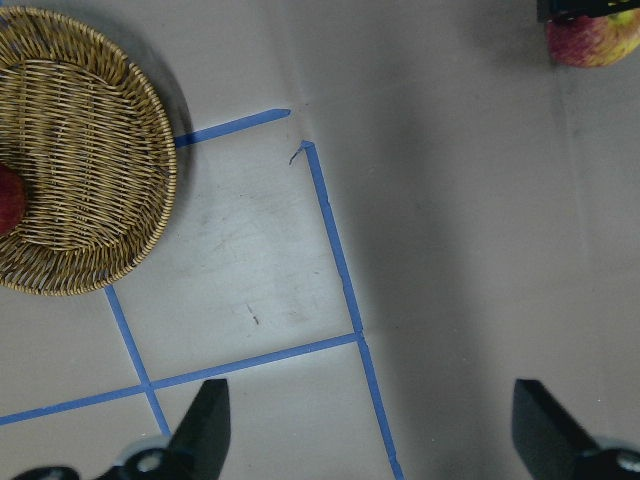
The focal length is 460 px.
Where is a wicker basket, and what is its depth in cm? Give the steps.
Position in the image: (87, 139)
Opposite edges: (88, 27), (88, 290)
Span in the image = 290 - 27 = 263 px
True span: about 23.4 cm
Depth = focal length * true span / span in the image = 460 * 23.4 / 263 = 40.9 cm
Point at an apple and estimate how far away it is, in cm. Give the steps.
Position in the image: (12, 185)
Opposite edges: (12, 229), (13, 171)
Span in the image = sqrt((13 - 12)^2 + (229 - 171)^2) = 58 px
True span: about 5.3 cm
Depth = focal length * true span / span in the image = 460 * 5.3 / 58 = 42.0 cm
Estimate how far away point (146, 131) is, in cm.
43.5
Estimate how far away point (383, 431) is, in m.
0.510
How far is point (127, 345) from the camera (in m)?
0.493
